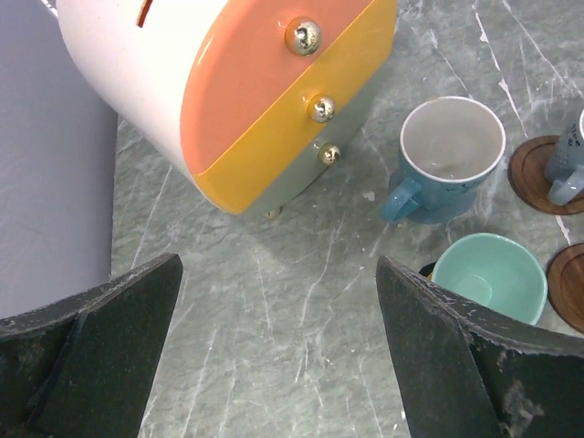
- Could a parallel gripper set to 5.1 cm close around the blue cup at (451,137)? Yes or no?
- no
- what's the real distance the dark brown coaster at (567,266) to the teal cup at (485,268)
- It's about 7.9 cm.
